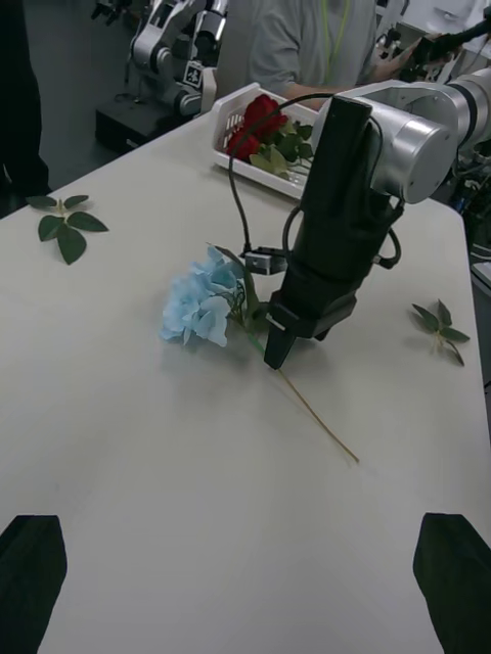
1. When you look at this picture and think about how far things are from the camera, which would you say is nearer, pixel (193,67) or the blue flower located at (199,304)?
Out of pixel (193,67) and the blue flower located at (199,304), closest to the camera is the blue flower located at (199,304).
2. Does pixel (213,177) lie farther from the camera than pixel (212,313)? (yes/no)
Yes.
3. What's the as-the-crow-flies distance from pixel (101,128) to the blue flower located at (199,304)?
The distance of pixel (101,128) from the blue flower located at (199,304) is about 91.1 inches.
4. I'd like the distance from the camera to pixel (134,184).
From the lens, pixel (134,184) is about 28.0 inches away.
